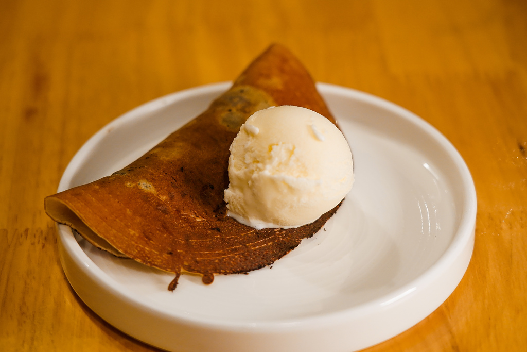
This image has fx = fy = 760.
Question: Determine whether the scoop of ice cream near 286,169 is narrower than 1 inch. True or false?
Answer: false

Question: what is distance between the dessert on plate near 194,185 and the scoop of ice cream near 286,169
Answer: about 1.9 inches

